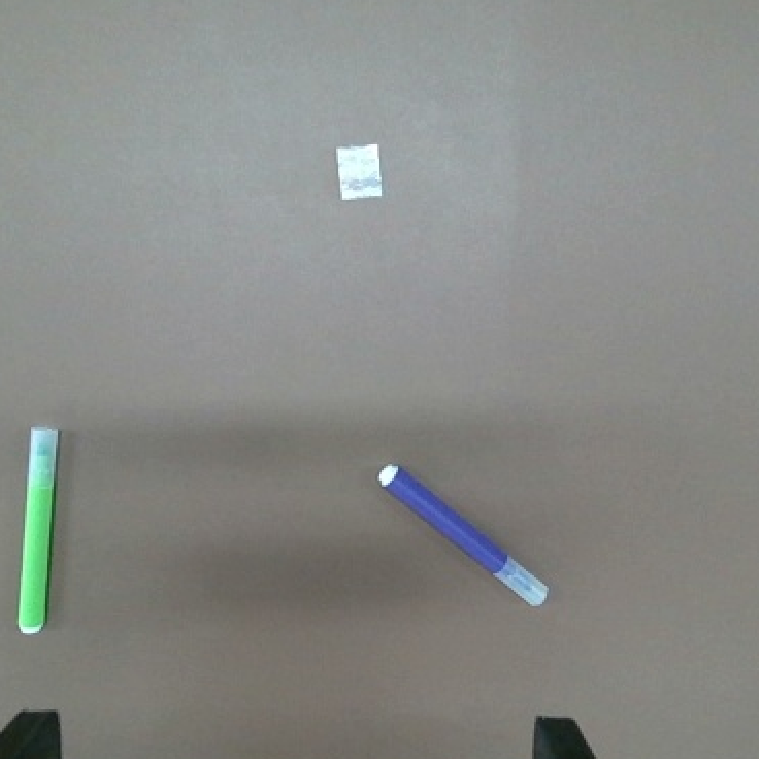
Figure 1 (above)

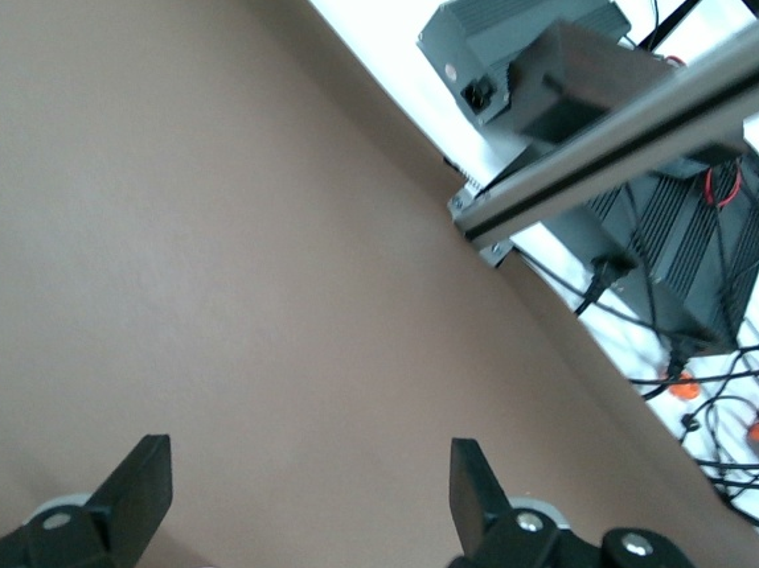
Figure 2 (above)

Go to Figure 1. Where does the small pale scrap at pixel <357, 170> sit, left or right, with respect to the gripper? right
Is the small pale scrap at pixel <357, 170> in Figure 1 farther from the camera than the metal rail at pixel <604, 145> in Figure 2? yep
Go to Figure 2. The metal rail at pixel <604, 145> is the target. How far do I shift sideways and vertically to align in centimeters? 17.5 to the right / 11.9 up
